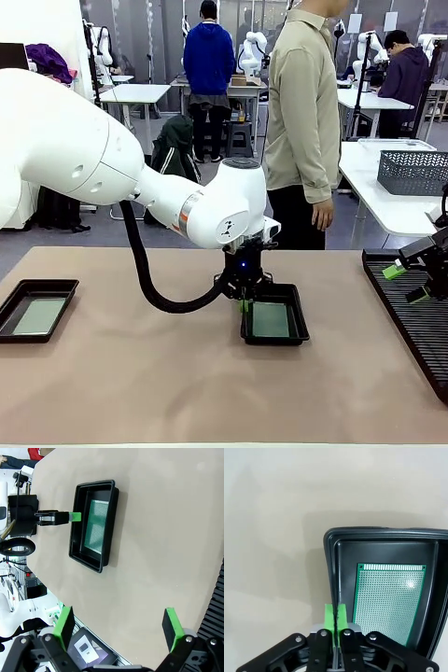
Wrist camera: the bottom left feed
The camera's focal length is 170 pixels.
Tell me the distance from the viewpoint to the tray at <97, 527>. Roughly is fine.
Answer:
39 centimeters
the depth at the spot at <5, 507>? Roughly is fine.
Answer:
24 centimeters
Say the depth of the spot at <78, 658>. Roughly is fine.
Answer:
61 centimeters
How far are the spot at <5, 507> and the tray at <97, 527> from each other? Roughly is fine.
Answer:
21 centimeters
what is distance of the spot at <13, 525> to the camera
Roughly is fine.
Answer:
28 centimeters
